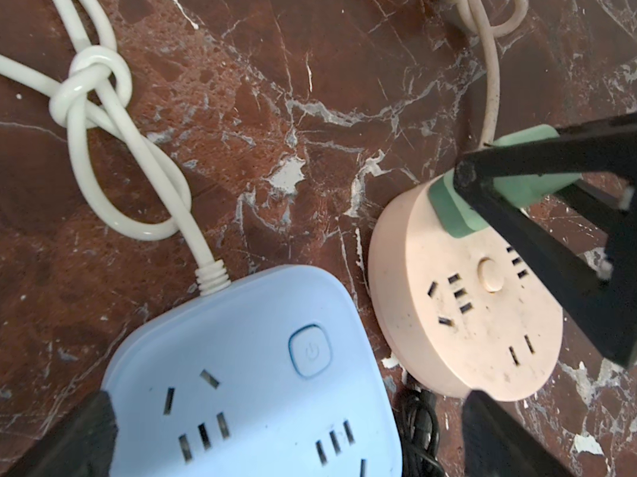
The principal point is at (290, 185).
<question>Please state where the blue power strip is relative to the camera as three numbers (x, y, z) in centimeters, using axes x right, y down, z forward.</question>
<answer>-1.3, 7.4, 13.6</answer>
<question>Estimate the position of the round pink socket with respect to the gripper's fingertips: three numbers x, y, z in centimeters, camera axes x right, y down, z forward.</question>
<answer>9.1, 0.8, 9.5</answer>
